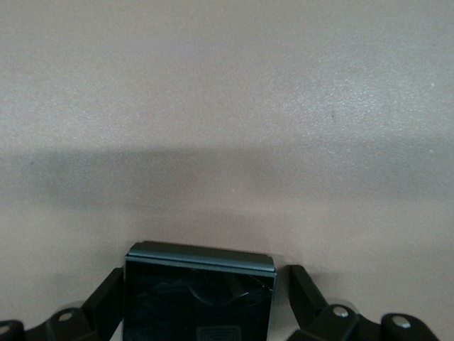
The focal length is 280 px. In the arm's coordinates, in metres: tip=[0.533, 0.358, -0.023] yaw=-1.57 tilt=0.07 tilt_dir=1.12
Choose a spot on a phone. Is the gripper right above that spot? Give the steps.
Phone: pixel (198, 299)
Where the gripper would land: (210, 271)
Gap right in the image ≈ -0.001 m
Gap up in the image ≈ 0.004 m
Image right, in the arm's axes = (cos(yaw), sin(yaw)) = (cos(-1.57), sin(-1.57)) = (0.001, -1.000)
Image up, in the arm's axes = (-sin(yaw), cos(yaw)) = (1.000, 0.001)
Move = gap right × image right + gap up × image up = -0.001 × (0.001, -1.000) + 0.004 × (1.000, 0.001) = (0.004, 0.001) m
New position = tip + move = (0.533, 0.358) + (0.004, 0.001) = (0.537, 0.359) m
Distance to move = √(0.004² + 0.001²) = 0.004 m
Lined up (within 0.02 m)? 0.004 < 0.02, so yes
